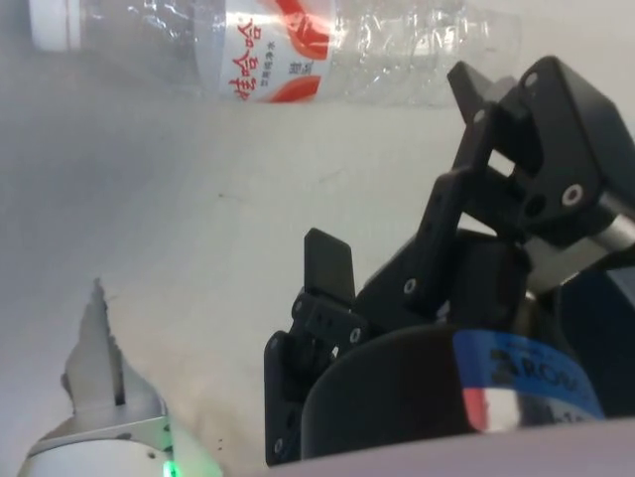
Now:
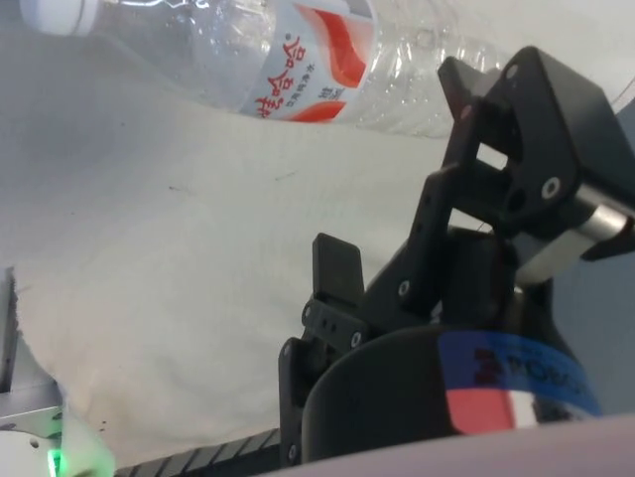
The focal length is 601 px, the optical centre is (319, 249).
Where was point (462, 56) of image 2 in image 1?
[441, 19]
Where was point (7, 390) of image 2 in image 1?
[123, 402]
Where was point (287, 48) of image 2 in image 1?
[242, 29]
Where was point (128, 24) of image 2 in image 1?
[108, 32]
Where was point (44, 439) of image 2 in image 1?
[160, 452]
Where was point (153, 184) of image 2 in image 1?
[202, 193]
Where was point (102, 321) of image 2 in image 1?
[191, 332]
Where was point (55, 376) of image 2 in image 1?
[152, 382]
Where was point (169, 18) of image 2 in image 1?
[139, 21]
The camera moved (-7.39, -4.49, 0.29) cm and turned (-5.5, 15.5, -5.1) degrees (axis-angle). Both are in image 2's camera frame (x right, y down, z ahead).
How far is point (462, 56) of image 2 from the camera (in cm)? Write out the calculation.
Same point in image 1: (441, 19)
Lens distortion: small
With the camera's turn undone = (441, 19) rotated by (5.5, -15.5, 5.1) degrees = (301, -39)
Parallax in x = 301 - 462 = -161 px
Pixels from centre = 301 - 319 = -18 px
Depth = (focal length × move right - pixels from centre × move ahead) / parallax = (601 × (-7.39) - (-18) × 0.29) / (-161) = (-4441.39 - (-5.22)) / (-161) = -4436.17 / (-161) = 27.6 cm
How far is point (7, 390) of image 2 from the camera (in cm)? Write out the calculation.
Same point in image 1: (123, 402)
Lens distortion: small
With the camera's turn undone = (123, 402) rotated by (5.5, -15.5, 5.1) degrees = (-86, 331)
Parallax in x = -86 - 7 = -93 px
Pixels from centre = -86 - 319 = -405 px
Depth = (focal length × move right - pixels from centre × move ahead) / parallax = (601 × (-7.39) - (-405) × 0.29) / (-93) = (-4441.39 - (-117.45)) / (-93) = -4323.94 / (-93) = 46.5 cm
